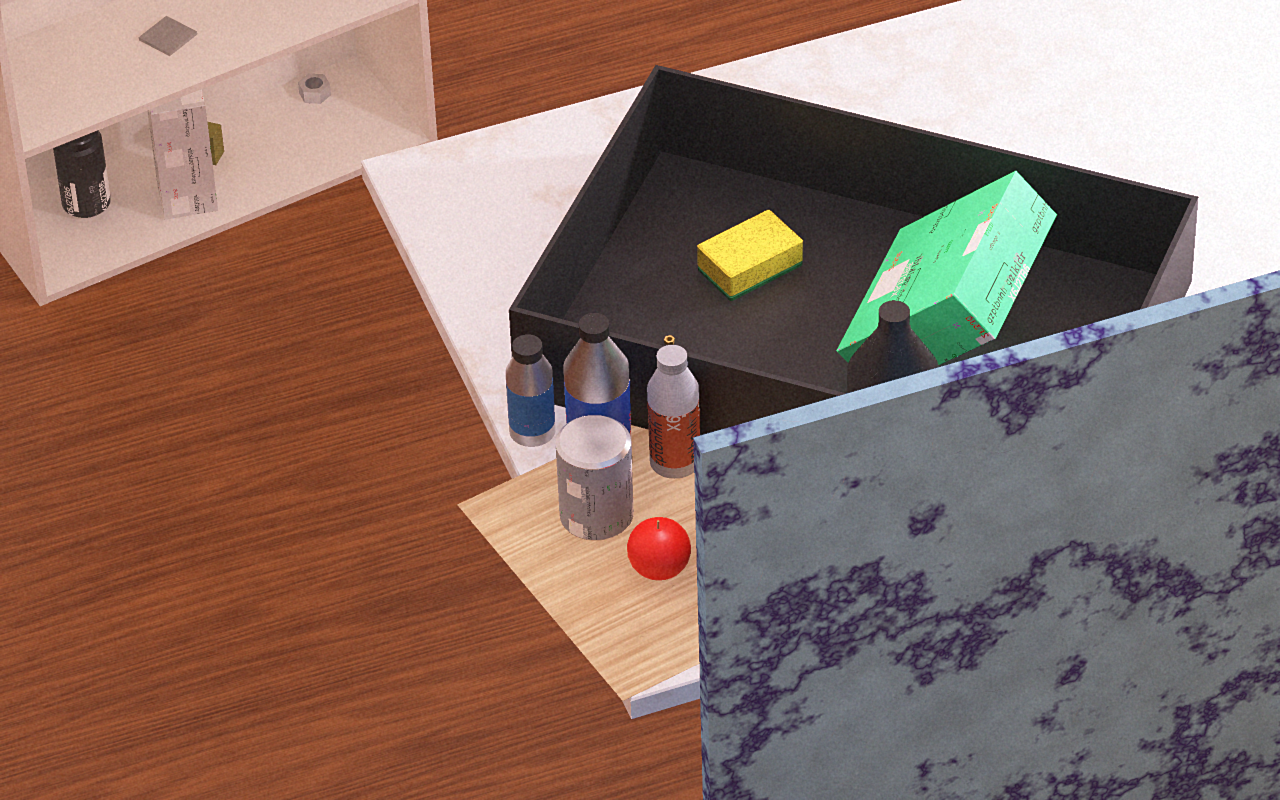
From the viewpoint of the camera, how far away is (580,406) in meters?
4.587

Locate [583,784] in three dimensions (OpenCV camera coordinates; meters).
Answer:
(-0.067, 0.454, 5.479)

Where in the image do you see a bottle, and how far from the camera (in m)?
[672, 414], 4.600 m

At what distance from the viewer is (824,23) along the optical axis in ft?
21.139

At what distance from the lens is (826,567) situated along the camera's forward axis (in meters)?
4.044

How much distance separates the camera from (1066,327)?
15.749 ft

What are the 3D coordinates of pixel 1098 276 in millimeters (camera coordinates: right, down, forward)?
(479, -129, 4853)

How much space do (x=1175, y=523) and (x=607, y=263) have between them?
0.914 meters

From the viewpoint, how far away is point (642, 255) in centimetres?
489.4

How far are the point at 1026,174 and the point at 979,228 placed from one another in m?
0.170

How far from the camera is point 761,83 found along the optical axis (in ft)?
16.693

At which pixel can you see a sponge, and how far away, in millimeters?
(749,255), 4836 millimeters

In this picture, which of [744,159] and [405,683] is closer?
[744,159]

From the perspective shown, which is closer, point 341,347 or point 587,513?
point 587,513

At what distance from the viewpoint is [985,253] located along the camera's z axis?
15.261ft

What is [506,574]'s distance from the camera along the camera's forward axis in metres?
5.722

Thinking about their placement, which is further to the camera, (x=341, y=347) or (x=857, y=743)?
(x=341, y=347)

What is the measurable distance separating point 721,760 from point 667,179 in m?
0.982

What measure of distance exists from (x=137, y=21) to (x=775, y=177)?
139.0 centimetres
